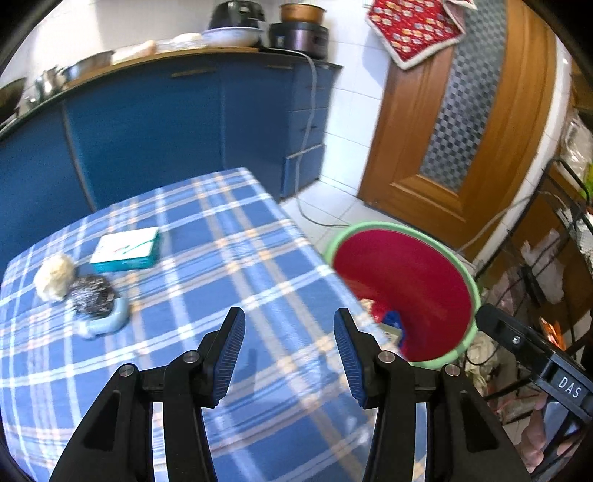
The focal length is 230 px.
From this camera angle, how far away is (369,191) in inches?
49.08

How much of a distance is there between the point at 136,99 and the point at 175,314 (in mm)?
533

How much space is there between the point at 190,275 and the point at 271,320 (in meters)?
0.098

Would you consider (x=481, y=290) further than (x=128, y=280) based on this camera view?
Yes

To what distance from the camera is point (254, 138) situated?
0.803 m

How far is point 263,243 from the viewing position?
26.1cm

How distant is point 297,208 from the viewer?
4.066 ft

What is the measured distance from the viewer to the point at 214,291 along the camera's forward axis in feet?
0.697

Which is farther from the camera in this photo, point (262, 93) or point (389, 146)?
point (389, 146)

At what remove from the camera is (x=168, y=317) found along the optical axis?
18.6 centimetres

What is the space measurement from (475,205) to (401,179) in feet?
1.478

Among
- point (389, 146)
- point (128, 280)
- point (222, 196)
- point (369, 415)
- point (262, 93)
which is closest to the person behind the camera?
point (369, 415)

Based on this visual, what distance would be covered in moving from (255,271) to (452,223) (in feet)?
4.104

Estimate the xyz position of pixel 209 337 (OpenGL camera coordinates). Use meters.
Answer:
(-0.035, -0.036, -0.089)

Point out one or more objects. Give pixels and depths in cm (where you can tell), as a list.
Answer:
- whitish crumpled wad (55,276)
- pale blue holder (107,322): 15.6 cm
- blue plaid tablecloth (229,259): 24.1 cm

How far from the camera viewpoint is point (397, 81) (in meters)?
0.763

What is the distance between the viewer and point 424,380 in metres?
0.065

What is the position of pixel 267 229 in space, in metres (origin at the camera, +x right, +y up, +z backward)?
(-0.030, 0.029, -0.278)
